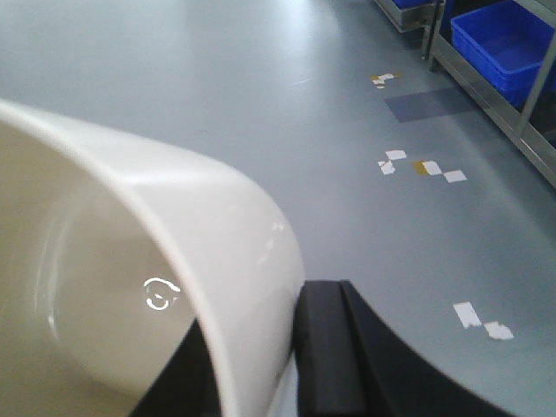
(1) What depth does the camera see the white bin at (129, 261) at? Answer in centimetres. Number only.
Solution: 18.3
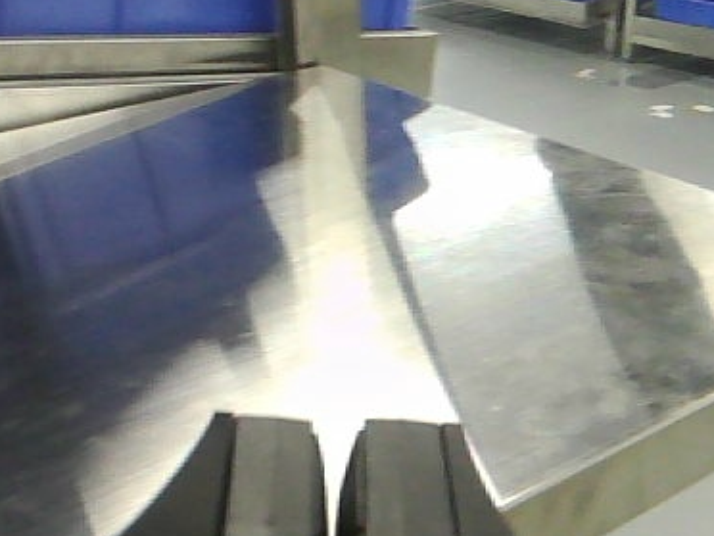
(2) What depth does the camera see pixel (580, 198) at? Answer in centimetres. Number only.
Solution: 52.0
